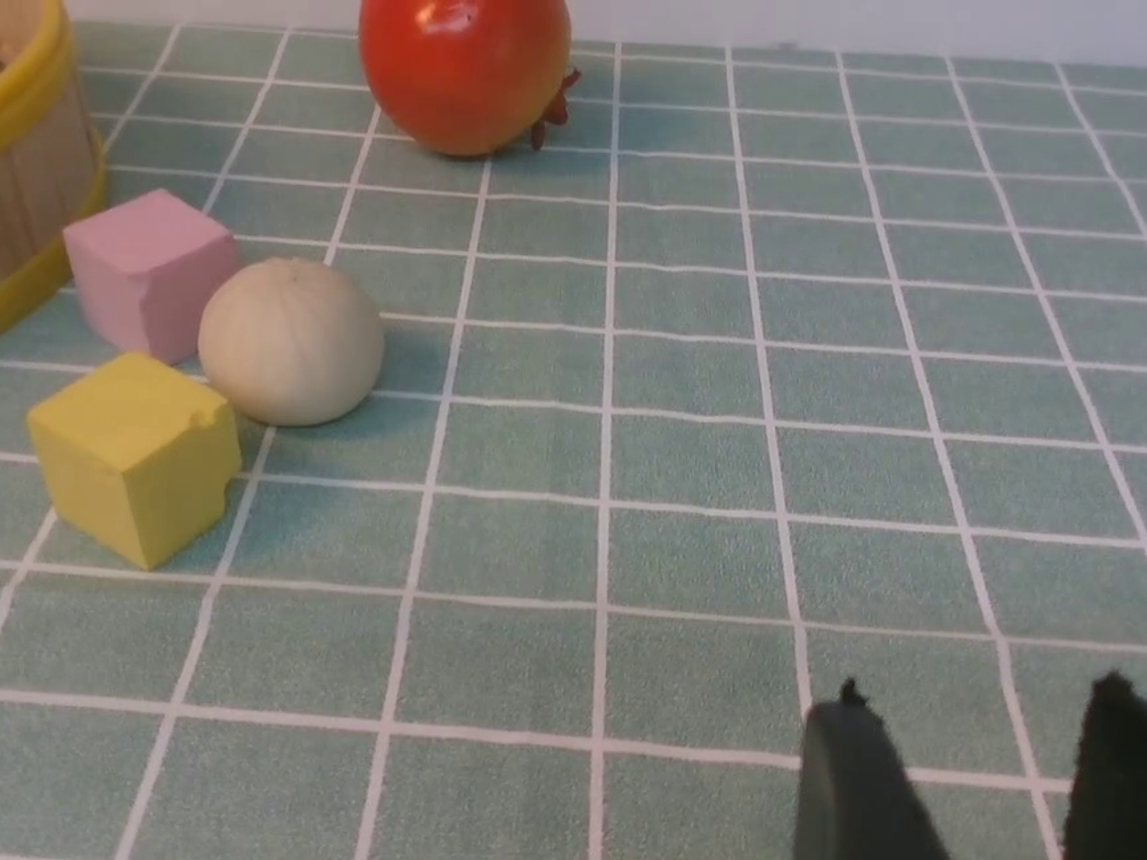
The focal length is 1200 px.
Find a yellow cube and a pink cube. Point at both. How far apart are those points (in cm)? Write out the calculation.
Yellow cube: pixel (133, 430), depth ≈ 29.4 cm
Pink cube: pixel (150, 250), depth ≈ 35.2 cm
Offset across the image ≈ 5.7 cm
Depth offset = 35.2 - 29.4 = 5.8 cm
Straight-line distance = √(offset across the image² + depth offset²) = √(5.7² + 5.8²) = 8.1 cm
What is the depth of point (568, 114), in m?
0.47
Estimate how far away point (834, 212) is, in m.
0.45
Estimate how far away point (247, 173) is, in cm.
45.7
